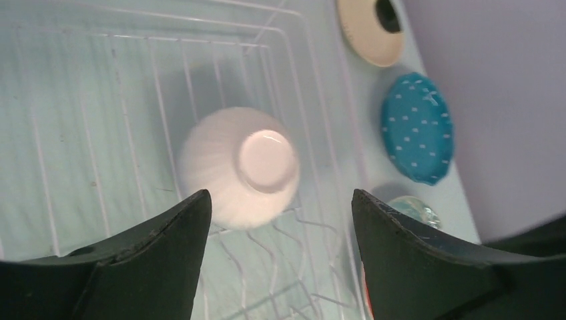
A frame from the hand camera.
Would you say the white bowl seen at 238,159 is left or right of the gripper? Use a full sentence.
From the hand's current position, the white bowl seen at 238,159 is to the left.
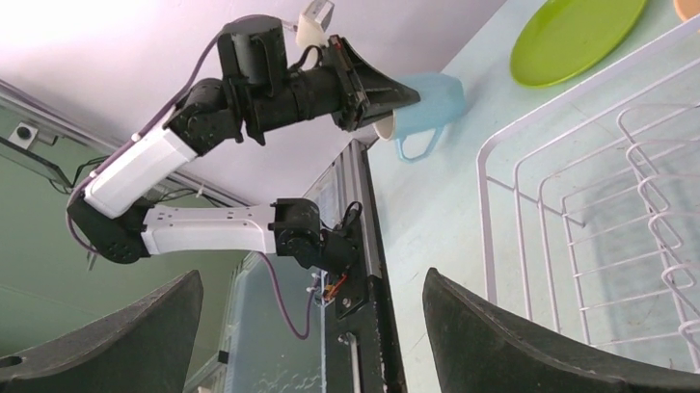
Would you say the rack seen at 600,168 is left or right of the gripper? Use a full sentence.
From the hand's current position, the rack seen at 600,168 is to the right.
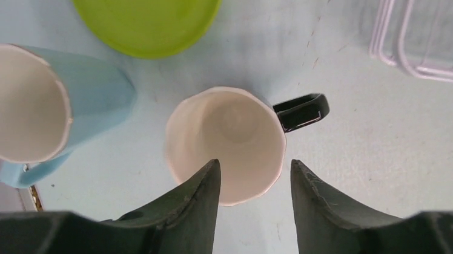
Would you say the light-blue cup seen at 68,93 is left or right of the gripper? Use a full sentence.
From the hand's current position, the light-blue cup seen at 68,93 is to the left.
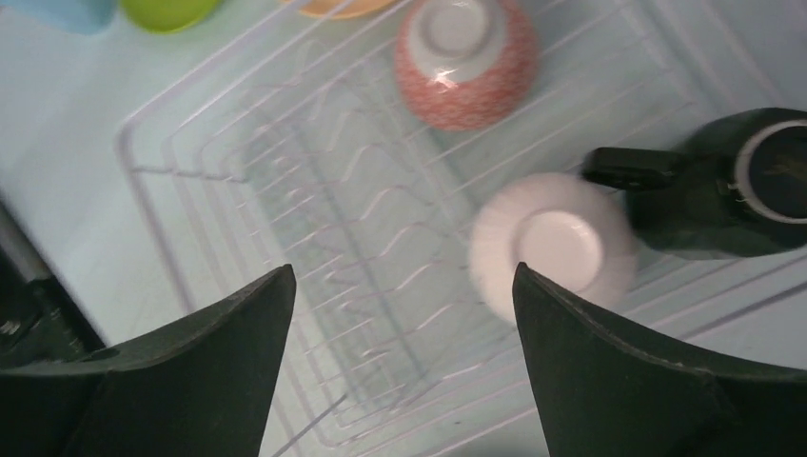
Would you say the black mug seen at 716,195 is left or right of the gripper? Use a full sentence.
From the hand's current position, the black mug seen at 716,195 is to the right.
